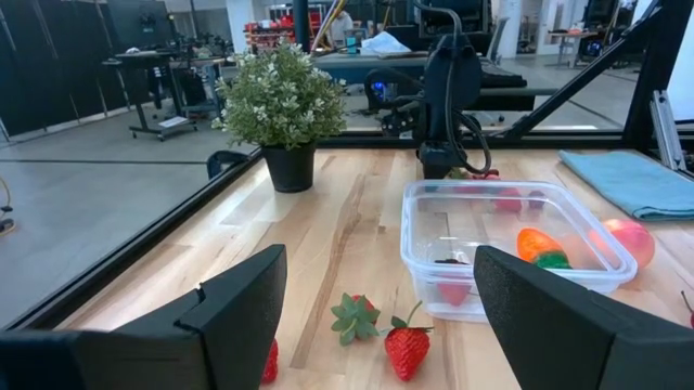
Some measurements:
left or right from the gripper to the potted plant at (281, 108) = left
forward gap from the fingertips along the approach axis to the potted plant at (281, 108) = 15.1 in
